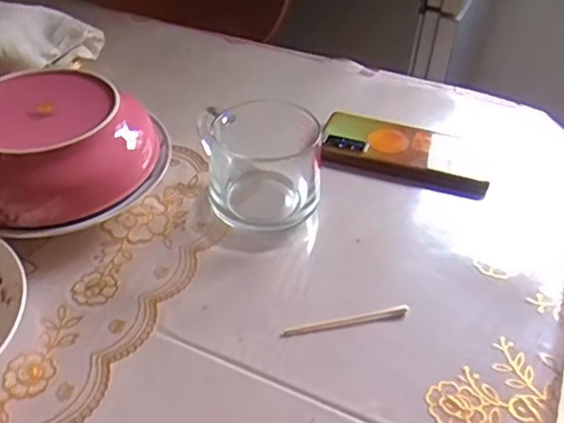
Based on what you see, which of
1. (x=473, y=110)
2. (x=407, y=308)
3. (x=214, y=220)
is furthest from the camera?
(x=473, y=110)

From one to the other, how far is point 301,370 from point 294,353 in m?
0.015

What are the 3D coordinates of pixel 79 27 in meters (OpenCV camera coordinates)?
(-0.219, -0.199, 0.646)

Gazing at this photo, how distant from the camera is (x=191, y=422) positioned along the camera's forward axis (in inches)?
15.02

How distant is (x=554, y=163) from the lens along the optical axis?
675 millimetres

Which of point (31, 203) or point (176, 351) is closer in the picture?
point (176, 351)

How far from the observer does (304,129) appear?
19.88 inches

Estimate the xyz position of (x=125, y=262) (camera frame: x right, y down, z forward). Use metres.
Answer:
(-0.124, 0.041, 0.473)

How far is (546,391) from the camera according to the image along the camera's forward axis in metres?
0.407

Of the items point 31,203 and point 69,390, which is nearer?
point 69,390

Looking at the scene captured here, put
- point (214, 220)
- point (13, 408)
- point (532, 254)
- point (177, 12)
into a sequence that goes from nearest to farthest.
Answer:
1. point (13, 408)
2. point (214, 220)
3. point (532, 254)
4. point (177, 12)

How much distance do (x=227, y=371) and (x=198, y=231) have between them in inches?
5.54

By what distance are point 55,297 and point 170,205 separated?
0.130 meters

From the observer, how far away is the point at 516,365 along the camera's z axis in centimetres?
42.0

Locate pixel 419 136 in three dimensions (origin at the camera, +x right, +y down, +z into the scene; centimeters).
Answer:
(13.4, -7.3, 60.4)

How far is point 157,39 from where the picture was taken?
77.5 centimetres

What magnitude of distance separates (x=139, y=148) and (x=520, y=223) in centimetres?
50.3

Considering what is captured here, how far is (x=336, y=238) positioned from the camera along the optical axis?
20.10 inches

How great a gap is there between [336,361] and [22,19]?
0.482m

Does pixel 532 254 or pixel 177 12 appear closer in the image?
pixel 532 254

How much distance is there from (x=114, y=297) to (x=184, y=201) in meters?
0.121

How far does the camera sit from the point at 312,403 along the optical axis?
39.0 centimetres

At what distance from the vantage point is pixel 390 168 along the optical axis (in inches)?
22.75
